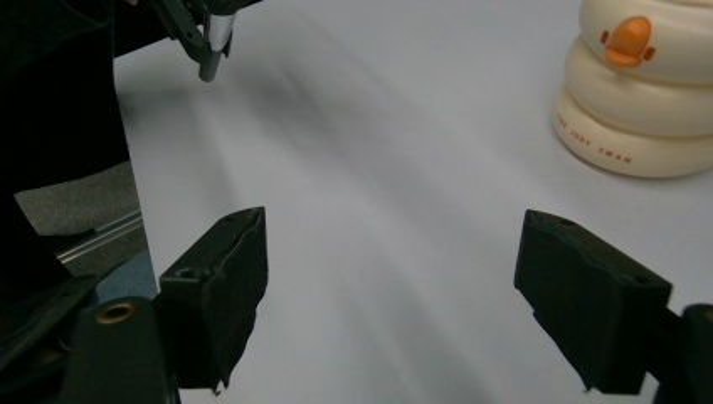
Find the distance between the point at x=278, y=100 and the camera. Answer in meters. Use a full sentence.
The point at x=278, y=100 sits 0.35 m from the camera.
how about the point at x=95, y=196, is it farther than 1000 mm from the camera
Yes
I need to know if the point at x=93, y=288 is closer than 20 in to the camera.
Yes
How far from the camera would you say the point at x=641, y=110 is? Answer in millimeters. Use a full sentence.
The estimated depth of the point at x=641, y=110 from the camera is 187 mm.
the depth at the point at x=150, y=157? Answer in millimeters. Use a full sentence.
Relative to the camera, the point at x=150, y=157 sits at a depth of 328 mm.
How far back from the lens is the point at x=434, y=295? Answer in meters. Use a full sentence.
In this image, the depth of the point at x=434, y=295 is roughly 0.20 m.
